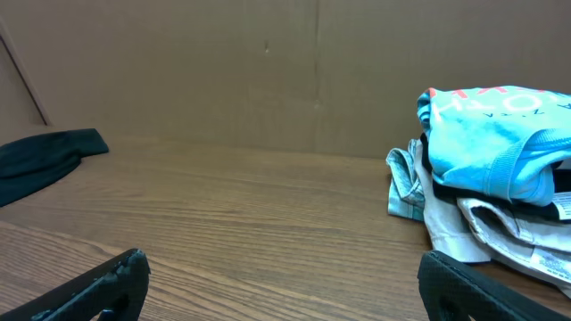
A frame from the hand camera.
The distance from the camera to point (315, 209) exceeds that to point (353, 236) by 59 mm.
